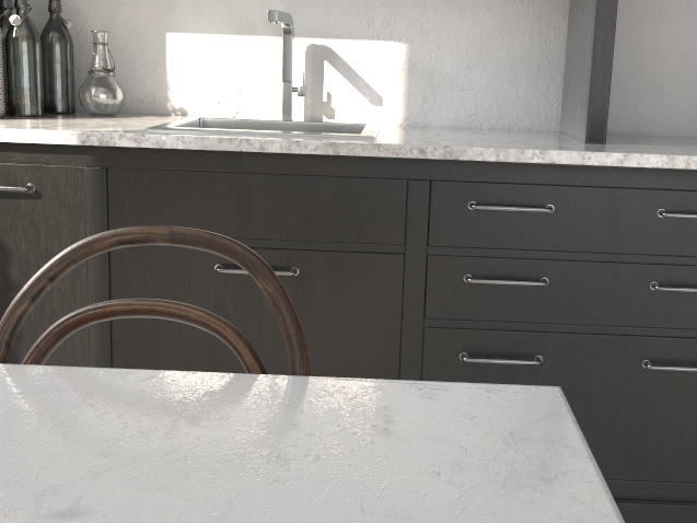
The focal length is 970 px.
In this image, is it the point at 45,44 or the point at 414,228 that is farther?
the point at 45,44

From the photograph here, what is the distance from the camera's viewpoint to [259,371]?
111 cm

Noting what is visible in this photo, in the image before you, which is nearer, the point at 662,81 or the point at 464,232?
the point at 464,232

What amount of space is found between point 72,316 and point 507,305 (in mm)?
1253

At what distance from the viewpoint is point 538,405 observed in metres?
1.01

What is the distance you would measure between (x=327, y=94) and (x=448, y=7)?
41cm

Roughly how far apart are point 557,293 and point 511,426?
4.24 feet

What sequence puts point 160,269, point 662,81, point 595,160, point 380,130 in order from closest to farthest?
point 595,160 < point 160,269 < point 380,130 < point 662,81

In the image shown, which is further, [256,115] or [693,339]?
[256,115]

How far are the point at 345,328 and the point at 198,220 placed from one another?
415mm

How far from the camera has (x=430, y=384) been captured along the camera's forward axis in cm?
106

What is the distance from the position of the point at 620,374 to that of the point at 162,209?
3.67 feet

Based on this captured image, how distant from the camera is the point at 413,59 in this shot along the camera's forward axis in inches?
107

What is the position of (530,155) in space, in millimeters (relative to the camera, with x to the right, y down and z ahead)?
(397, -231, 2109)

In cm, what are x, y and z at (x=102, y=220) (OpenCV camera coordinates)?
(-56, -9, 222)

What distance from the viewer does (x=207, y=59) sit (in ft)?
8.99

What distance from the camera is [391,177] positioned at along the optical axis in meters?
2.17

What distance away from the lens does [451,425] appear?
95 centimetres

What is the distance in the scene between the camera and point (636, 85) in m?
2.69

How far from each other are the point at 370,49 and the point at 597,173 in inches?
33.4

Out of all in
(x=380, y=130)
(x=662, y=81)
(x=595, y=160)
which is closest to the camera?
(x=595, y=160)

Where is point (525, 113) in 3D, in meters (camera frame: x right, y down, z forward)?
(0.50, -0.42, 2.72)

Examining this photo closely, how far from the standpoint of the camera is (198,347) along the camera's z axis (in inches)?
89.5
